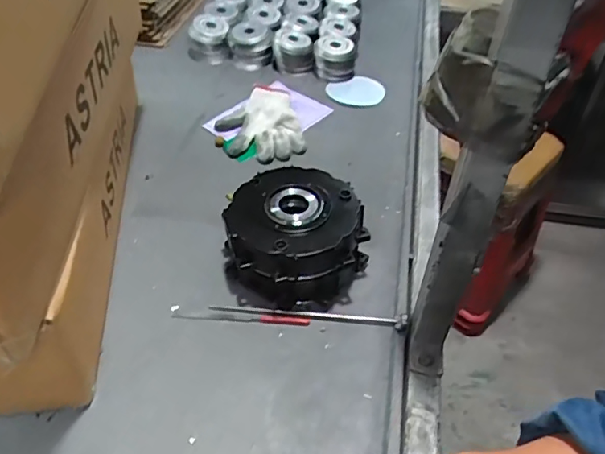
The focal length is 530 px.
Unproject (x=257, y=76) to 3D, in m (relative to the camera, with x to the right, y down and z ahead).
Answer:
(-0.092, -0.307, 1.093)

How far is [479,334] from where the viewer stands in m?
1.589

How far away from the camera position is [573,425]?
0.317 m

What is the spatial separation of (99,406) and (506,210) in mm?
1053

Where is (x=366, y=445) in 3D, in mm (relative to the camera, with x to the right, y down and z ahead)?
(70, 240, 579)

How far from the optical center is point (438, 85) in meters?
0.447

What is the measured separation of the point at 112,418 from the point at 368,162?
0.603 m

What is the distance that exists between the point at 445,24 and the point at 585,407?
52.90 inches

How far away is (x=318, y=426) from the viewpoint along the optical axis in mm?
587

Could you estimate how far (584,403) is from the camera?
13.26 inches

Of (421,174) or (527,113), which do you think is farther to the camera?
(421,174)

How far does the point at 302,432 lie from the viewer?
58.1 cm

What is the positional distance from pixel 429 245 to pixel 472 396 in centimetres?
83.5

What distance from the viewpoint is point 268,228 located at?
655 millimetres

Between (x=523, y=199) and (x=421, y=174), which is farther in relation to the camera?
(x=523, y=199)

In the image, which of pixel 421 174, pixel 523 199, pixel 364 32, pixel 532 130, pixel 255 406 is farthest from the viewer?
pixel 523 199

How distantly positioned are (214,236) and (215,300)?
12.0 cm

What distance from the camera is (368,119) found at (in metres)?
1.019

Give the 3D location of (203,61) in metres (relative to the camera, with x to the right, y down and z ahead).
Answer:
(-0.207, -0.344, 1.111)

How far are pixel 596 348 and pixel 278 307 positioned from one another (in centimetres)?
129.5

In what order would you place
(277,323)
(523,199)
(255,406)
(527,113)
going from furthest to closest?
(523,199) → (277,323) → (255,406) → (527,113)

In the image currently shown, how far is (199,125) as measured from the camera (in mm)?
1004

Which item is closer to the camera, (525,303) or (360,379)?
(360,379)
